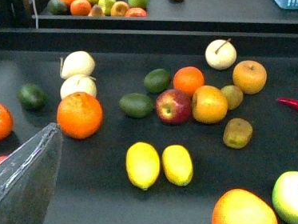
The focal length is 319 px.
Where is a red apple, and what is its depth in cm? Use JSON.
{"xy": [172, 105], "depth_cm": 69.7}
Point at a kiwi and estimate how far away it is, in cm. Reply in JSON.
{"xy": [236, 131], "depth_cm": 65.2}
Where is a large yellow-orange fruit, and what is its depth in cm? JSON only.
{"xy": [244, 221], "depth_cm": 44.2}
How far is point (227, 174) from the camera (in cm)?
60.9
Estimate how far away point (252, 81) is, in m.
0.795
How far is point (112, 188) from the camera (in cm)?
58.5
